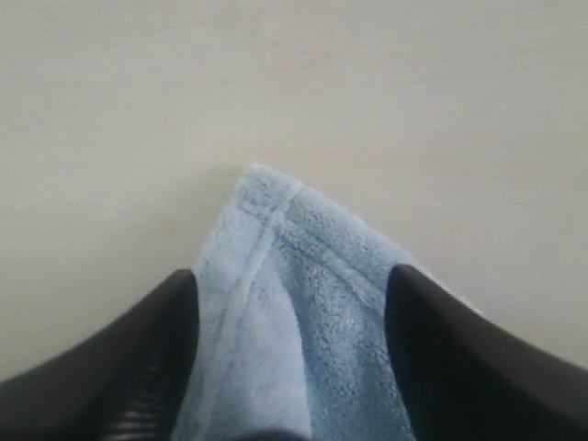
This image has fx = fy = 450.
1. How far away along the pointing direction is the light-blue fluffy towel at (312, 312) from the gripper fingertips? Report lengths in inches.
1.2 inches
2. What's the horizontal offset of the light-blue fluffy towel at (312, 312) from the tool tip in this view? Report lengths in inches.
0.2 inches right
